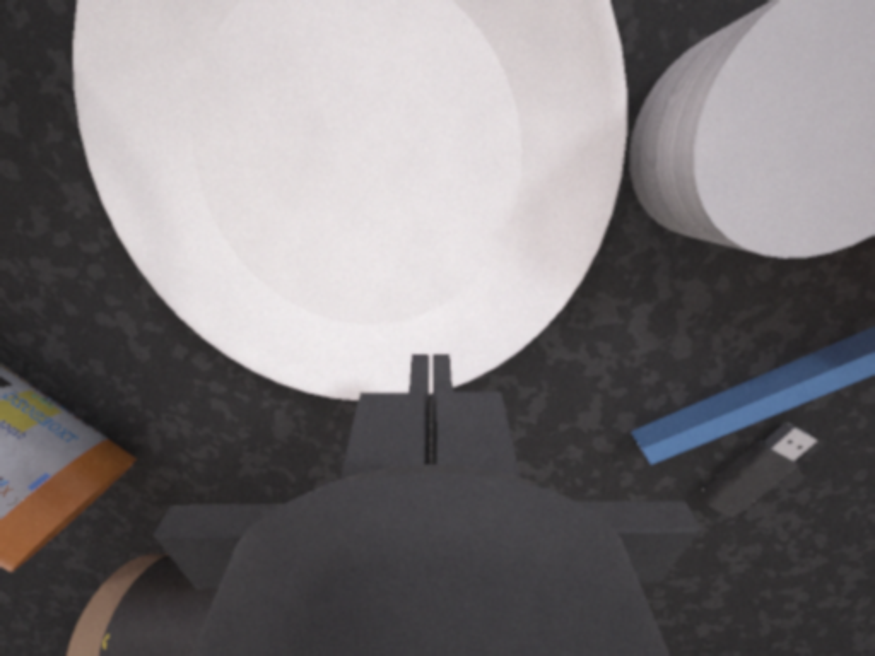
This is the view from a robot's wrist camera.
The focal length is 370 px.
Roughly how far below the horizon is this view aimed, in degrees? 68°
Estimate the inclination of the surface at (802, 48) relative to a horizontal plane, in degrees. 0°
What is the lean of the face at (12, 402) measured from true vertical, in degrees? 11°
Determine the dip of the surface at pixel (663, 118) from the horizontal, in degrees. 90°
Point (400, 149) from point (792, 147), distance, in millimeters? 102 mm
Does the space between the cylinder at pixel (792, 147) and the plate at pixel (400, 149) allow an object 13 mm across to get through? No
